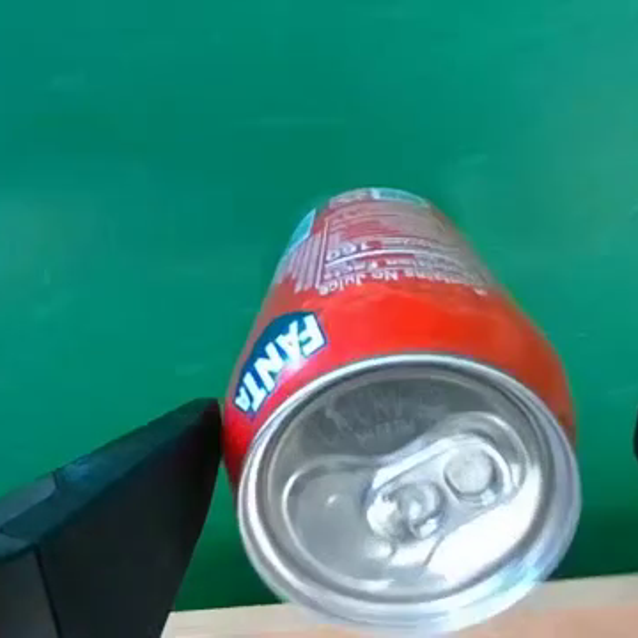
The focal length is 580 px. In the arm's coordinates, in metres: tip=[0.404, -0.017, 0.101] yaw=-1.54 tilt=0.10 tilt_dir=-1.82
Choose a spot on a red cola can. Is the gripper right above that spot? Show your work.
Red cola can: pixel (403, 468)
Going straight down, the gripper lands at: (432, 424)
Gap right in the picture ≈ -0.008 m
Gap up in the picture ≈ 0.001 m
Picture right, in the arm's axes = (cos(yaw), sin(yaw)) = (cos(-1.54), sin(-1.54)) = (0.031, -1.000)
Picture up, in the arm's axes = (-sin(yaw), cos(yaw)) = (1.000, 0.031)
Move = gap right × picture right + gap up × picture up = -0.008 × (0.031, -1.000) + 0.001 × (1.000, 0.031) = (0.001, 0.008) m
Goal = tip + move = (0.404, -0.017) + (0.001, 0.008) = (0.405, -0.009) m
Length of the move = √(0.001² + 0.008²) = 0.008 m
Lined up (within 0.02 m)? 0.008 < 0.02, so yes
